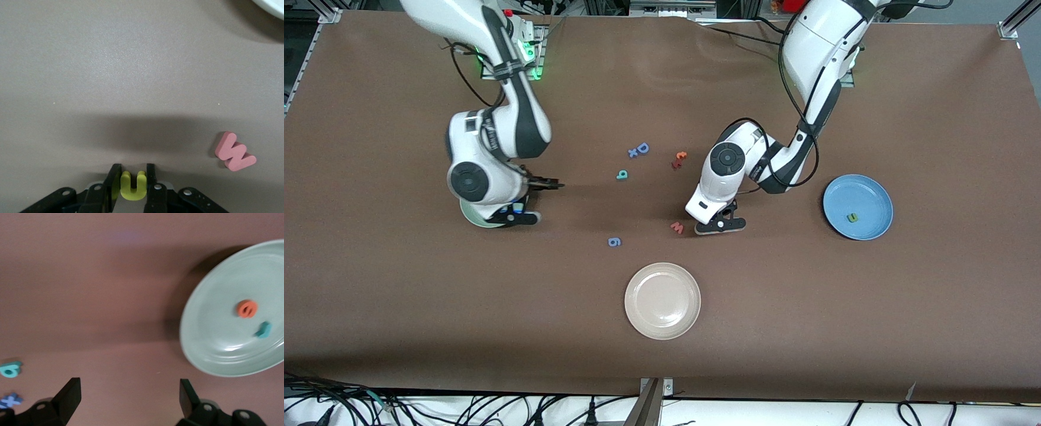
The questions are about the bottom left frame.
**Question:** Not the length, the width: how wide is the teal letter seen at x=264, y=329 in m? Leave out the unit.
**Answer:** 0.017

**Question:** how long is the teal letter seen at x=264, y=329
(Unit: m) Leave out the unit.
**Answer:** 0.026

